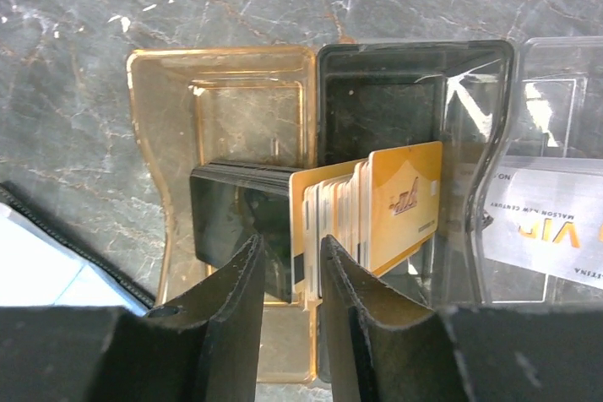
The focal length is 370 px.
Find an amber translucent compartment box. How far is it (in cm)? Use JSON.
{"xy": [225, 100], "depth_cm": 21.9}
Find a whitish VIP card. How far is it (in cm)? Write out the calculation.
Position in the image: (567, 230)
Edge pixels: (565, 278), (574, 174)
Apparent size = sqrt((574 - 565)**2 + (278 - 174)**2) = 104 px
Physical size ~ 5.3 cm
Distance from the camera = focal length * physical size / apparent size = 370 * 5.3 / 104 = 18.9 cm
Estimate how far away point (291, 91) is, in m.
0.22
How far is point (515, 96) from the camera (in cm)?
15.1
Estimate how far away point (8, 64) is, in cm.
21.9
